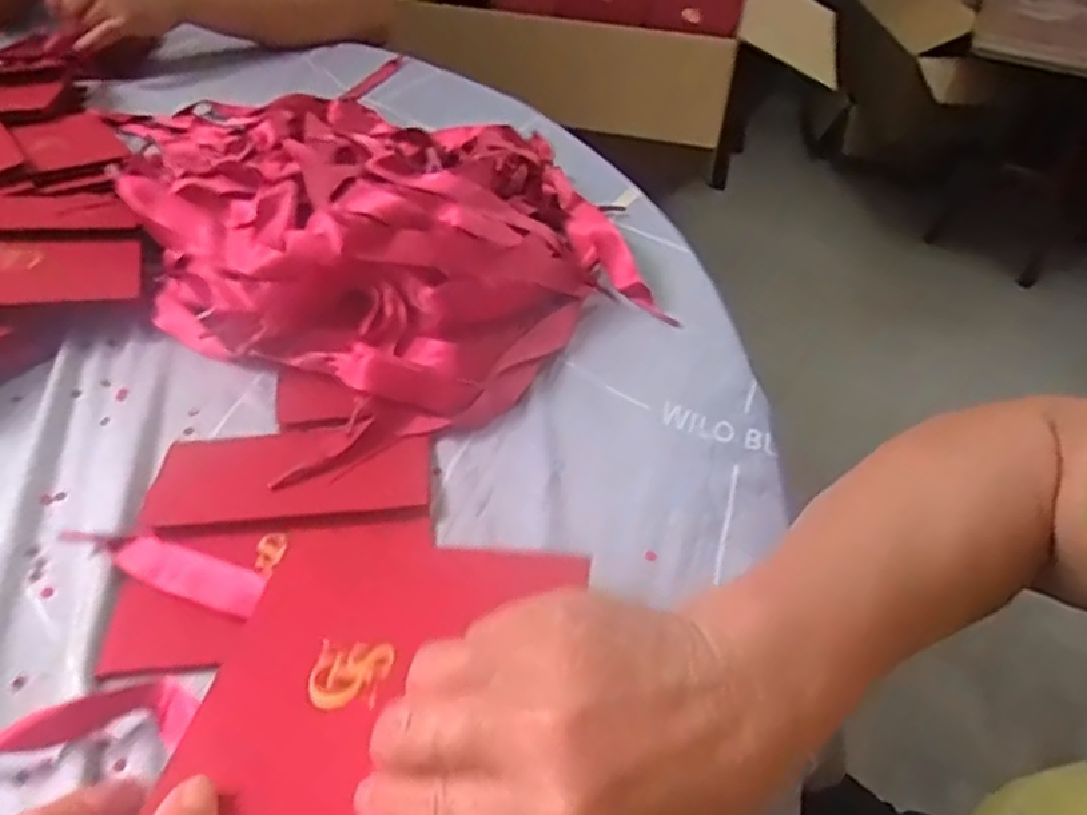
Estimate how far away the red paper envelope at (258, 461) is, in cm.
39.6
